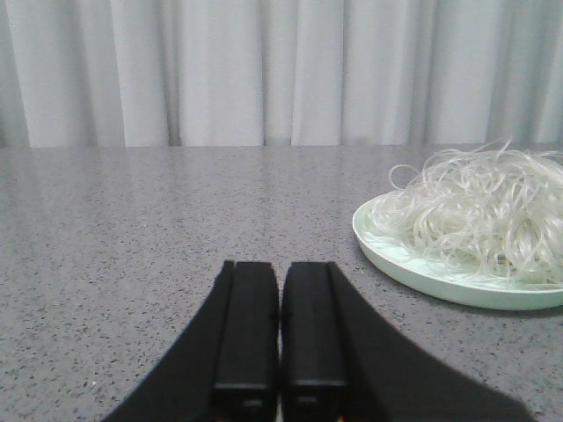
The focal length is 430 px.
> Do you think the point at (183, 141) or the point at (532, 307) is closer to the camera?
the point at (532, 307)
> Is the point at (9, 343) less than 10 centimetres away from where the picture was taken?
no
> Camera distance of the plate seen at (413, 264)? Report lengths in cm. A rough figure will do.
30 centimetres
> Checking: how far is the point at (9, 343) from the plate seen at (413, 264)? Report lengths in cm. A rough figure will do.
26 centimetres
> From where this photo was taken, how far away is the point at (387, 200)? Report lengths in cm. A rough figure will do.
40 centimetres
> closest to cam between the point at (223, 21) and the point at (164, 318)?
the point at (164, 318)
